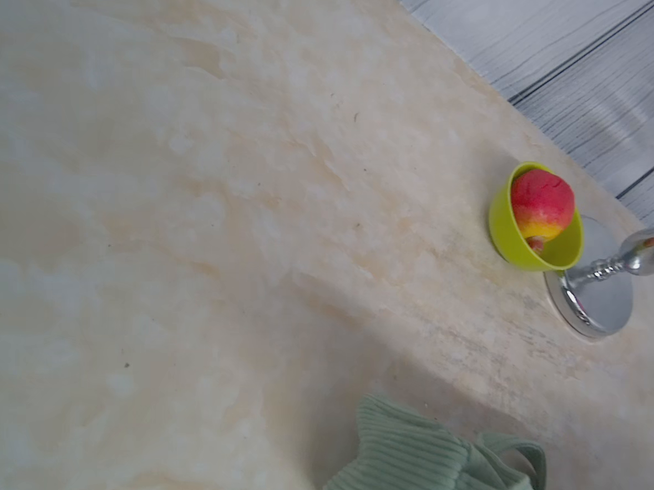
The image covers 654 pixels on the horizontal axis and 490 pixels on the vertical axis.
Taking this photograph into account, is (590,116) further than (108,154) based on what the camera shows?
Yes

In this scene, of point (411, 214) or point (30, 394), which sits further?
point (411, 214)

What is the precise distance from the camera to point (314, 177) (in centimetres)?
33.2

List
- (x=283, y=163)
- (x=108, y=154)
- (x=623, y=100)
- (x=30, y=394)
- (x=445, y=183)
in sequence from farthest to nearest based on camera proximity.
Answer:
(x=623, y=100)
(x=445, y=183)
(x=283, y=163)
(x=108, y=154)
(x=30, y=394)

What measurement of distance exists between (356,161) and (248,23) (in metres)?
0.144

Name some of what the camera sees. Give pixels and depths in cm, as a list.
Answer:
- lime-green bowl (503, 228): 35.8 cm

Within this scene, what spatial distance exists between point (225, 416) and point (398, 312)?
15.7 cm

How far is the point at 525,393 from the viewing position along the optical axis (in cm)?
33.9

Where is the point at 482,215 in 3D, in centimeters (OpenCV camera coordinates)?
(17.3, -2.9, 39.9)

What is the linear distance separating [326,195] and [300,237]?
0.153ft

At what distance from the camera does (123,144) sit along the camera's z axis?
282 millimetres

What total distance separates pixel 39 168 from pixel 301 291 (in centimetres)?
17.4

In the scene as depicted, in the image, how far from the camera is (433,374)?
30.7 centimetres

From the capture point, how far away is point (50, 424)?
20.9 centimetres

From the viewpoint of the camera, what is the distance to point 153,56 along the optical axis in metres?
0.315

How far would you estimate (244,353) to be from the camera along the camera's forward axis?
258mm

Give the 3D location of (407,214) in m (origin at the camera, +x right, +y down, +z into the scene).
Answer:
(0.080, -0.025, 0.358)

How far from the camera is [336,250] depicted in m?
0.314
